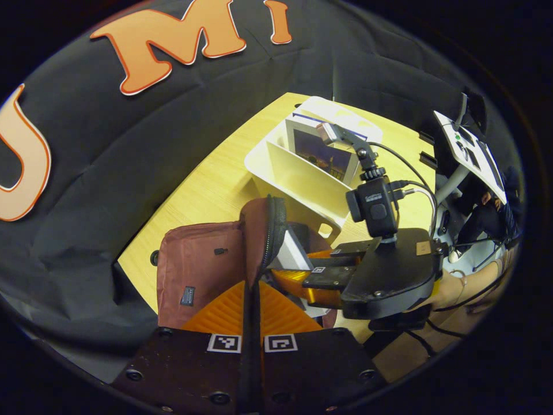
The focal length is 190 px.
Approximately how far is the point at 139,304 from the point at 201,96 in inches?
28.61

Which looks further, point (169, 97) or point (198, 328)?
point (169, 97)

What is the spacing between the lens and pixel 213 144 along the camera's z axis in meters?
0.588

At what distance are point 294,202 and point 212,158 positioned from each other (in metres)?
0.409

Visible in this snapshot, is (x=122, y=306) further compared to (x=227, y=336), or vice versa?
(x=122, y=306)

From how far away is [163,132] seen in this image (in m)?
0.346

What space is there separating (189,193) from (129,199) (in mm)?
202

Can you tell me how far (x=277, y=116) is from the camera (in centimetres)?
69.8

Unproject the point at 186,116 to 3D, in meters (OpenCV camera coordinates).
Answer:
(-0.220, -0.272, 0.379)

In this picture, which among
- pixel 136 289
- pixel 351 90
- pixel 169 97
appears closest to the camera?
pixel 169 97

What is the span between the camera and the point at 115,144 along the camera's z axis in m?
0.241

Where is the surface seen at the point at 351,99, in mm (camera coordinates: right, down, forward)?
(548, -821, 978)

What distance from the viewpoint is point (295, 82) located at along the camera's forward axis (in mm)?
774

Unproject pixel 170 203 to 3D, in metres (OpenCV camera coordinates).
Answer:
(-0.337, -0.018, 0.521)

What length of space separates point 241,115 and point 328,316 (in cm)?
75.5

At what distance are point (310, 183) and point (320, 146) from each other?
0.351 ft

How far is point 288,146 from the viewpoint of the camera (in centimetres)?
40.0

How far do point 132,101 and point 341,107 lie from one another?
533 mm

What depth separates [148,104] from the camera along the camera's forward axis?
25.4 centimetres

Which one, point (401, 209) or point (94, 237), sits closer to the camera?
point (94, 237)

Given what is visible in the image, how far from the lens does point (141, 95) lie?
0.734 ft

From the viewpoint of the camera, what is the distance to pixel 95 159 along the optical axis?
21.4 centimetres

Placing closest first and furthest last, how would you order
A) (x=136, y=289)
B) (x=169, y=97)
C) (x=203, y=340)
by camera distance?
(x=203, y=340) < (x=169, y=97) < (x=136, y=289)
